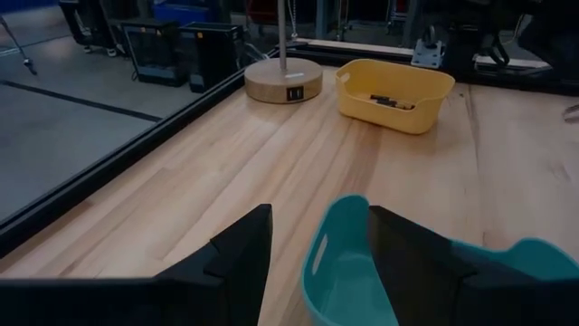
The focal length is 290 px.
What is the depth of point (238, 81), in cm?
53.5
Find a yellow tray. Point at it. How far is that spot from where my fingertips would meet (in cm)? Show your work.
Where the fingertips would meet: at (318, 217), depth ≈ 11.0 cm
Yellow tray: at (394, 93), depth ≈ 47.1 cm
Ahead = object depth − fingertip depth = 47.1 − 11.0 = 36.1 cm
Right of the fingertips ≈ 15.6 cm
Down from the fingertips ≈ -13.5 cm
Distance = √(ahead² + right² + down²) = √(36.1² + 15.6² + (-13.5)²) = 41.6 cm
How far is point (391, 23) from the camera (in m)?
3.237
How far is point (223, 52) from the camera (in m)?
2.264
